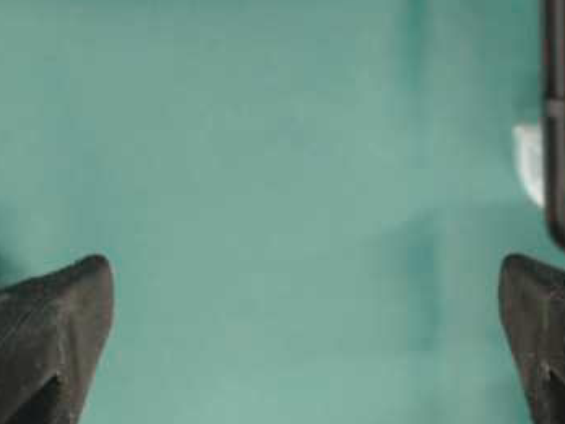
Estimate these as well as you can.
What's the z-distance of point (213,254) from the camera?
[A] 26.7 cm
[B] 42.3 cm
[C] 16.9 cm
B
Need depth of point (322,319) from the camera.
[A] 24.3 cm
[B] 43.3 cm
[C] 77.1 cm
B
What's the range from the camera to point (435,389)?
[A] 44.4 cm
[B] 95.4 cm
A
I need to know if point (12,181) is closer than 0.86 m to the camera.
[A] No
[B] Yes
B
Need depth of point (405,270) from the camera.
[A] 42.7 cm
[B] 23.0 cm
A
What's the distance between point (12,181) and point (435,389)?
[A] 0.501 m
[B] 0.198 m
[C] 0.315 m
B
